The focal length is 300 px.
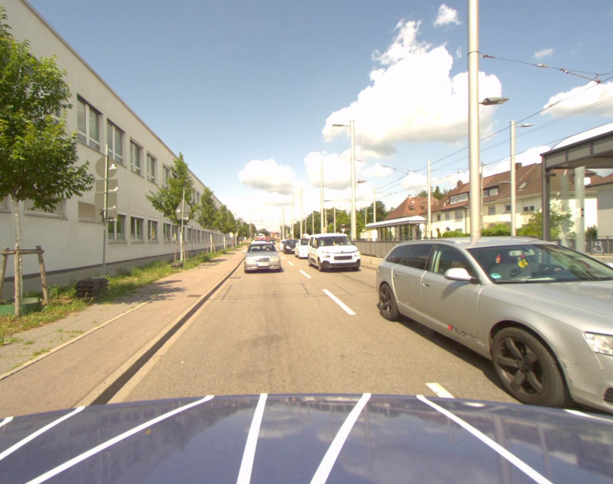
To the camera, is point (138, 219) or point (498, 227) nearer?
point (138, 219)

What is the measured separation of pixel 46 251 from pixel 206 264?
852cm

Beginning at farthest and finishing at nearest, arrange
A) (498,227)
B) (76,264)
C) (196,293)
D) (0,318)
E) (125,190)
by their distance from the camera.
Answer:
(498,227)
(125,190)
(76,264)
(196,293)
(0,318)

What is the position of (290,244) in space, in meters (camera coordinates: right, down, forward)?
(-1.90, 0.26, 31.10)

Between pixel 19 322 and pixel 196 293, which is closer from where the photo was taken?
pixel 19 322

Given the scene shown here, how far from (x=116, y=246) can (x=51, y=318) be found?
12.6 meters

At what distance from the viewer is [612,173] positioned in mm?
6929

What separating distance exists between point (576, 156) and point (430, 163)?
26.8 meters

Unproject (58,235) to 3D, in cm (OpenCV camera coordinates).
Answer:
(-1023, -26, 1117)

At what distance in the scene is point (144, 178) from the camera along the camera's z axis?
20564 mm

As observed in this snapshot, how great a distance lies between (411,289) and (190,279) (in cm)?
905

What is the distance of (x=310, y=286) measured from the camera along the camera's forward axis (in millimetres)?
10532

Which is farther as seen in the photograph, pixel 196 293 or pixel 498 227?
pixel 498 227

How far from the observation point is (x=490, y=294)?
371 cm

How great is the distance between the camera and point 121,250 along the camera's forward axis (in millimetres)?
16849

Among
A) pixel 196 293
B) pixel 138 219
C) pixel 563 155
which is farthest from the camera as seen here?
pixel 138 219

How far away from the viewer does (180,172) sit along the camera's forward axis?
55.7 feet

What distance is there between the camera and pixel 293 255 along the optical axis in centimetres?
2932

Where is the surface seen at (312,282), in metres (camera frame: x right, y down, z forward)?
(0.09, 1.51, 11.43)

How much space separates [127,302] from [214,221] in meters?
21.9

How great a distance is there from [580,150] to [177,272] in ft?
42.3

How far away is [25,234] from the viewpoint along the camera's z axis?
949 cm

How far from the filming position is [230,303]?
8043mm
